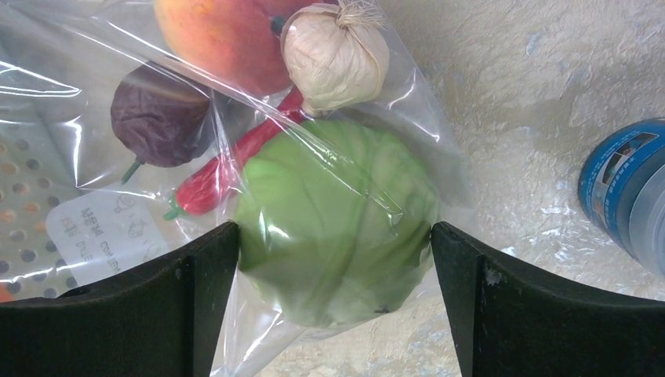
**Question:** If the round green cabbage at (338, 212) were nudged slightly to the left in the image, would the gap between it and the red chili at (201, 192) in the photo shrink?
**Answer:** yes

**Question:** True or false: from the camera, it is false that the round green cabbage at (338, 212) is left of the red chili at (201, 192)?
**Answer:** true

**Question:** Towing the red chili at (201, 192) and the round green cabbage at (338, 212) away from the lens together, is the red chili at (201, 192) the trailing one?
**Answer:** no

